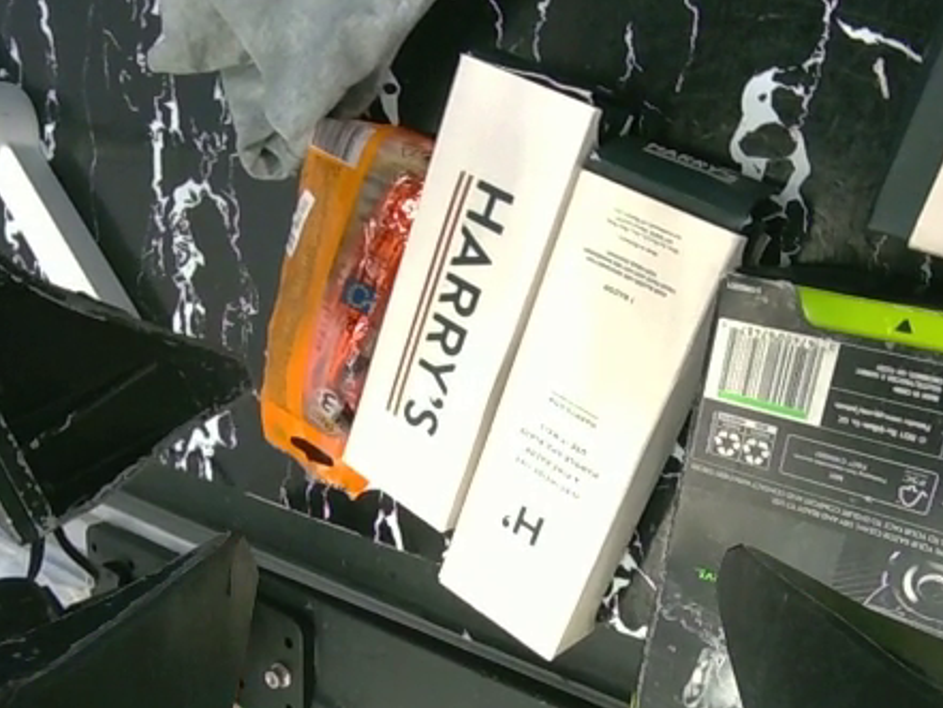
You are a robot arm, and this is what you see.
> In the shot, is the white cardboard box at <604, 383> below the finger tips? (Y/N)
N
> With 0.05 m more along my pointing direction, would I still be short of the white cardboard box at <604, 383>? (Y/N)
Y
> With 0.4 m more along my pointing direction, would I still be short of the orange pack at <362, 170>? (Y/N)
N
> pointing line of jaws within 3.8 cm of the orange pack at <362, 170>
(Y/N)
N
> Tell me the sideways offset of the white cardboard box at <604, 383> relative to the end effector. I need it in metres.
0.040 m to the right
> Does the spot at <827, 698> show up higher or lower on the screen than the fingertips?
lower
